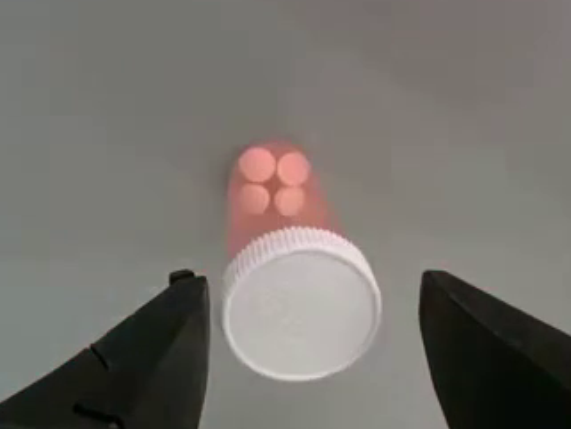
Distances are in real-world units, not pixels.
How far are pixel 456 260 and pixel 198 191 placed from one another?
0.07 m

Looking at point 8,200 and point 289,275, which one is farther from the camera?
point 8,200

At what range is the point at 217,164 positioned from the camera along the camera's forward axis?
0.477 feet

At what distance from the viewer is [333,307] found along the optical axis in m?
0.09

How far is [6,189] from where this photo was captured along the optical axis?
14.5cm

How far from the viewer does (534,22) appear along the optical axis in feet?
0.45

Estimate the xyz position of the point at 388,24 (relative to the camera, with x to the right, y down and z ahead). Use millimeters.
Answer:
(24, -44, 135)

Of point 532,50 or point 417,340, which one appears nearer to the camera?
point 532,50

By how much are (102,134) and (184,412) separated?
0.08 metres

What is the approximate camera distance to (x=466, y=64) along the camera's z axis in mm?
139

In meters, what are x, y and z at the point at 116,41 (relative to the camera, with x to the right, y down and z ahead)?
(-0.039, -0.040, 0.133)

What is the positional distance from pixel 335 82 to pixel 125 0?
0.170 feet

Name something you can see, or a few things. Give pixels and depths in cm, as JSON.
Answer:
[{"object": "white cap", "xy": [299, 310], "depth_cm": 9.4}]

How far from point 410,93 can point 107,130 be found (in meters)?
0.07

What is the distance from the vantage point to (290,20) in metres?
0.13

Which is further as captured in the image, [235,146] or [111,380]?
[235,146]

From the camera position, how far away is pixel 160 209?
0.15 metres

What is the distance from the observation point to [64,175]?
14.4cm
